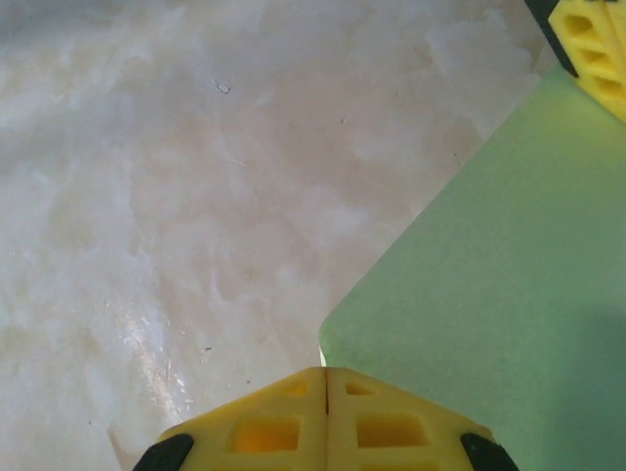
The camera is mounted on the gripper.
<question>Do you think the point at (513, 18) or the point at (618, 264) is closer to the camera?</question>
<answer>The point at (618, 264).</answer>
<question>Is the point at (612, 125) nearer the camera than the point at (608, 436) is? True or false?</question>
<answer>False.</answer>
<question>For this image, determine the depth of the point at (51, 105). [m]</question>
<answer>0.168 metres.</answer>
